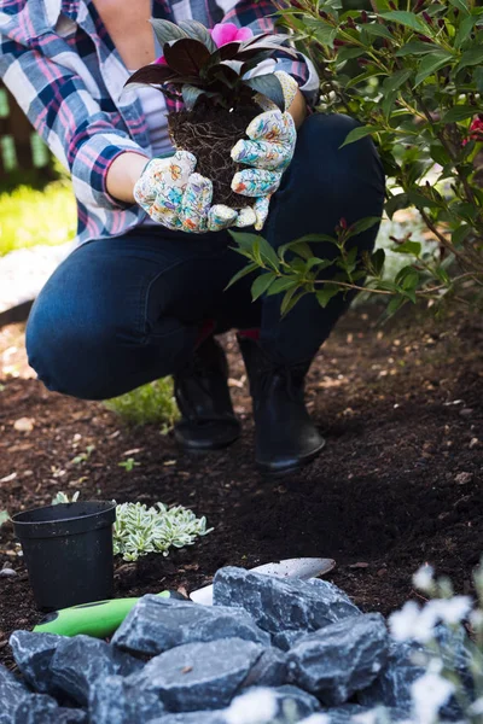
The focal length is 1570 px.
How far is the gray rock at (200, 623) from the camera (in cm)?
159.2
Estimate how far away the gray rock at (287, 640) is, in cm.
162.2
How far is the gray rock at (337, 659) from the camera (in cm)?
152.9
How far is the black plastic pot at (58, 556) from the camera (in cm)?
184.6
